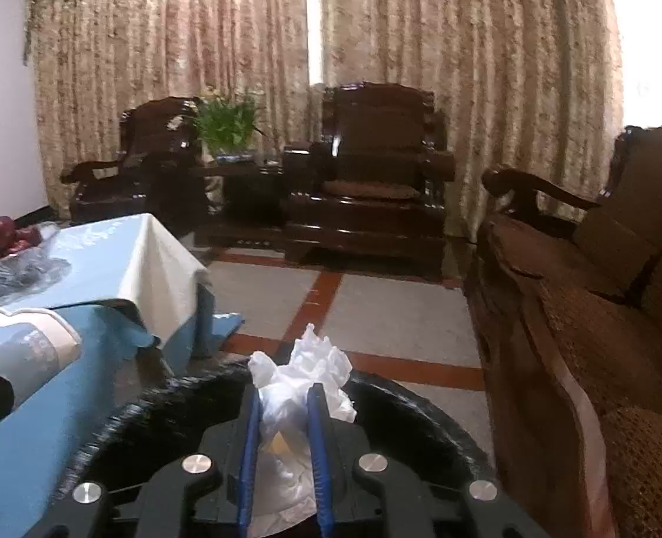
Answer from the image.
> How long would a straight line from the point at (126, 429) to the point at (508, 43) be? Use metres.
2.738
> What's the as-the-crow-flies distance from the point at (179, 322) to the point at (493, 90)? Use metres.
2.325
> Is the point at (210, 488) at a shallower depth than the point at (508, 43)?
Yes.
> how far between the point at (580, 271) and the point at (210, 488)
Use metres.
1.333
